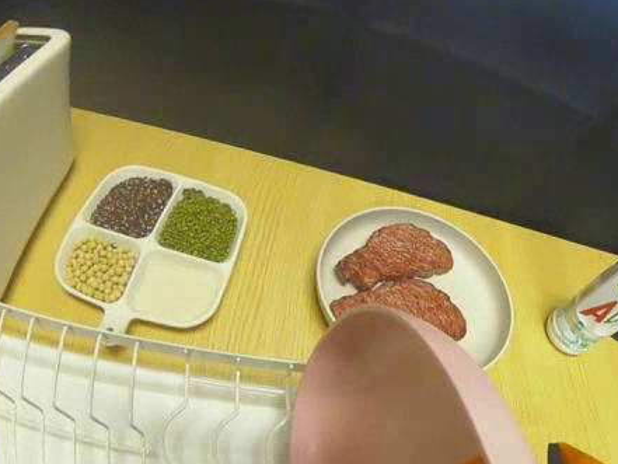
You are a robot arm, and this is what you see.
| the point at column 442, row 139 distance from lens (inches) | 19 |
| the point at column 451, row 212 distance from lens (inches) | 21 |
| the point at column 279, row 166 camera distance (inches) | 20 |
| farther object (the point at column 443, row 261 | the point at column 395, row 166) | point at column 395, row 166 |
